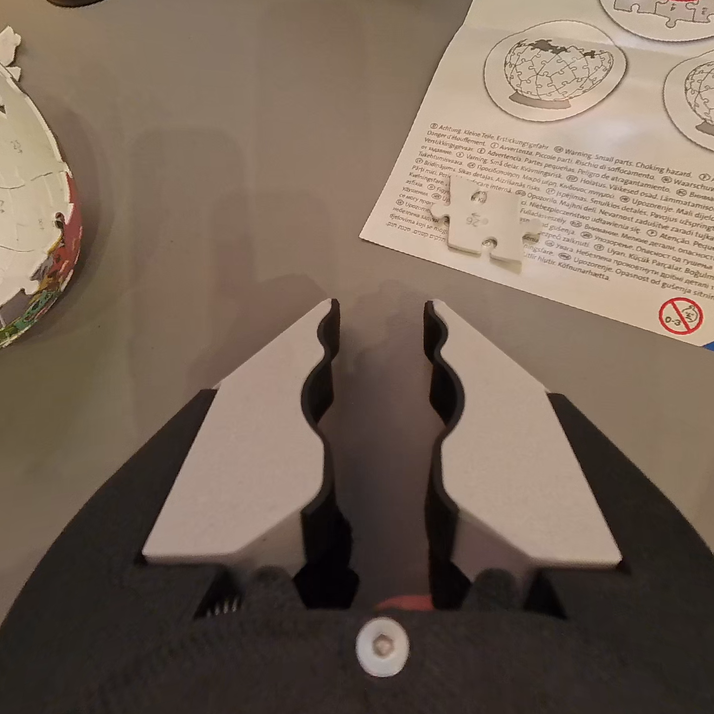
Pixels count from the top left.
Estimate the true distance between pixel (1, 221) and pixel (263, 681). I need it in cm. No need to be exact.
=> about 24 centimeters
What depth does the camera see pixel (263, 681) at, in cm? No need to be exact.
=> about 5 centimeters
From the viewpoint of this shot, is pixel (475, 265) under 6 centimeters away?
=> no
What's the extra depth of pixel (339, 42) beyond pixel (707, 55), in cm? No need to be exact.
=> about 5 centimeters
